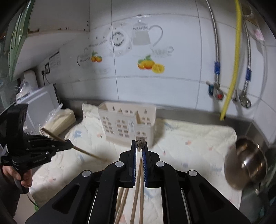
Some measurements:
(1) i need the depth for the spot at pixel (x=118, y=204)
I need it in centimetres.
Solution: The depth is 19.5 centimetres.
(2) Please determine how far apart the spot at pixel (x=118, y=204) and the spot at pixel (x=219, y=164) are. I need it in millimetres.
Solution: 337 millimetres
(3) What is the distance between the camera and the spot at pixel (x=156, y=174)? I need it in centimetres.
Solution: Around 6.8 centimetres.
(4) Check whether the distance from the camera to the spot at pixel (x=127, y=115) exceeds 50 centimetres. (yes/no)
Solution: No
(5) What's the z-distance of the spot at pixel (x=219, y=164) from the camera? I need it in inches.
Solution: The depth is 10.0 inches.
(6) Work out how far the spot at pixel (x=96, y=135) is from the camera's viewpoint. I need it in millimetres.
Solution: Estimated at 439 millimetres.
